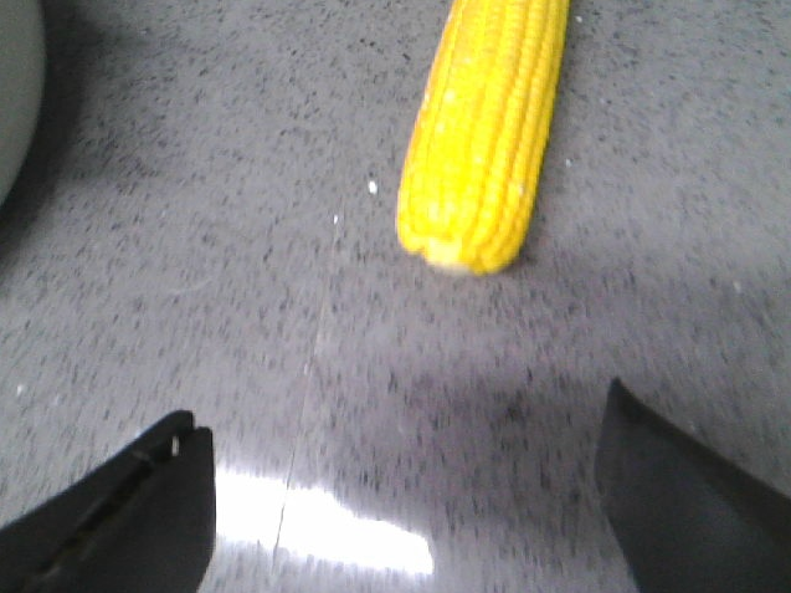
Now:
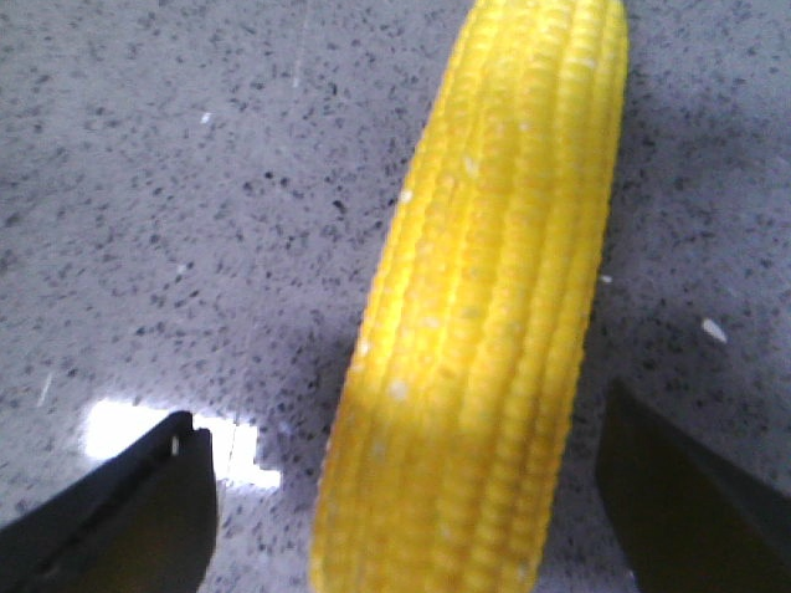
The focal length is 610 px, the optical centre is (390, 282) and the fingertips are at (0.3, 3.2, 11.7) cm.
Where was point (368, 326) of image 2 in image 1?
[430, 80]
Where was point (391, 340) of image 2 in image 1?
[444, 78]
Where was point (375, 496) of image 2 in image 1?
[438, 149]
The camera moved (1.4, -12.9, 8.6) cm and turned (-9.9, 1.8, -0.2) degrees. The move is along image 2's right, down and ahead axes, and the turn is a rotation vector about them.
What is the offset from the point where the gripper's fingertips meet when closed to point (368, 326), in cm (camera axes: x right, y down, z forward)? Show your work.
In image 1: (430, 80)
Lens distortion: small
Without the rotation = (430, 80) rotated by (9.9, -1.8, 0.2) degrees = (414, -45)
Disparity in y = -45 − 326 = -371 px
Pixels from centre = -45 − 282 = -327 px
Depth = (focal length × move down − pixels from centre × move ahead) ÷ disparity = (610 × (-12.9) − (-327) × 8.6) ÷ (-371) = (-7869 − (-2812.2)) ÷ (-371) = -5056.8 ÷ (-371) = 13.6 cm
Right of the camera = (x − centre x) × depth ÷ focal length = (368 − 390) × 13.6 ÷ 610 = -0.5 cm
Down from the camera = (y − centre y) × depth ÷ focal length = (326 − 282) × 13.6 ÷ 610 = 1.0 cm
From the fingertips = (right, down, depth) − fingertips = (-0.5, 1.0, 13.6) − (0.3, 3.2, 11.7) = (-0.8, -2.2, 1.9) cm
If I closed now, would that point be between the fingertips? no
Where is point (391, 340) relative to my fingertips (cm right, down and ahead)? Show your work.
In image 1: (444, 78)
Lens distortion: small
Without the rotation = (444, 78) rotated by (9.9, -1.8, 0.2) degrees = (429, -47)
Disparity in y = -47 − 340 = -387 px
Pixels from centre = -47 − 282 = -329 px
Depth = (focal length × move down − pixels from centre × move ahead) ÷ disparity = (610 × (-12.9) − (-329) × 8.6) ÷ (-387) = (-7869 − (-2829.4)) ÷ (-387) = -5039.6 ÷ (-387) = 13.0 cm
Right of the camera = (x − centre x) × depth ÷ focal length = (391 − 390) × 13.0 ÷ 610 = 0.0 cm
Down from the camera = (y − centre y) × depth ÷ focal length = (340 − 282) × 13.0 ÷ 610 = 1.2 cm
From the fingertips = (right, down, depth) − fingertips = (0.0, 1.2, 13.0) − (0.3, 3.2, 11.7) = (-0.3, -2.0, 1.3) cm
If I closed now, would that point be between the fingertips? no
